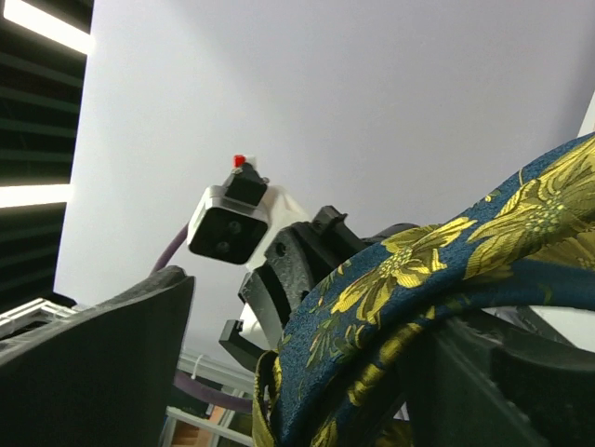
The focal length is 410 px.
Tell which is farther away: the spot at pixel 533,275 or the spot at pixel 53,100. The spot at pixel 53,100
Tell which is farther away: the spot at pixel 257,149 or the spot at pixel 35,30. The spot at pixel 35,30
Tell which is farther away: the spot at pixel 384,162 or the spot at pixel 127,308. The spot at pixel 384,162
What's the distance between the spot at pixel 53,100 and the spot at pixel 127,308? 2790 mm
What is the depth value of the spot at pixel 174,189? 808 mm
